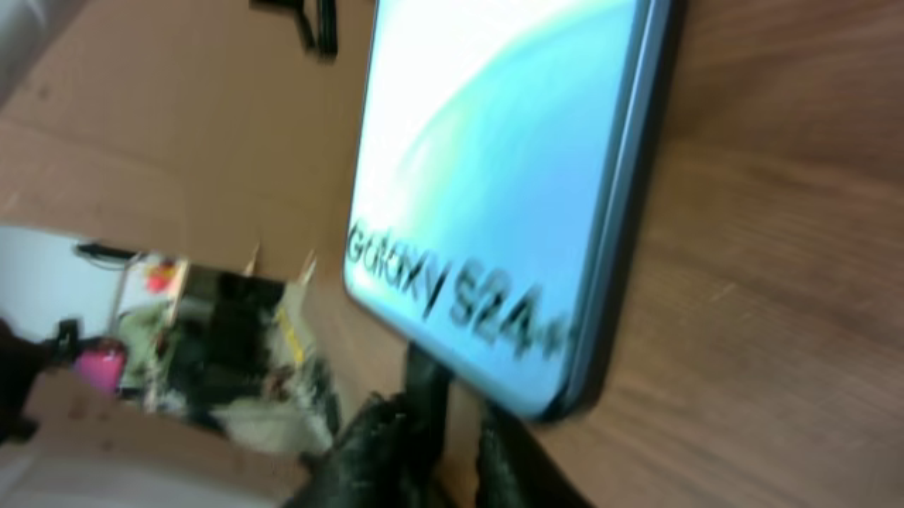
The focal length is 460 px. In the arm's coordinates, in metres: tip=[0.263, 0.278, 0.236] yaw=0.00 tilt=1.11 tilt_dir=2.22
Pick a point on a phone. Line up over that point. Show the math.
Phone: at (519, 85)
Where the gripper would land: (810, 425)
Offset right in the image ≈ 0.043 m, after correcting for the viewing angle (in raw pixels, the point is left of the landing spot)
Offset up in the image ≈ 0.046 m
Image right, in the arm's axes = (cos(yaw), sin(yaw)) = (cos(0.00), sin(0.00)) = (1.000, 0.000)
Image up, in the arm's axes = (-sin(yaw), cos(yaw)) = (0.000, 1.000)
Move = offset right · image right + offset up · image up = 0.043 · (1.000, 0.000) + 0.046 · (0.000, 1.000) = (0.043, 0.046) m
Goal = tip + move = (0.263, 0.278) + (0.043, 0.046) = (0.306, 0.324) m
Distance to move = √(0.043² + 0.046²) = 0.063 m
Lined up before the move (within 0.02 m)? 0.063 ≥ 0.02, so no
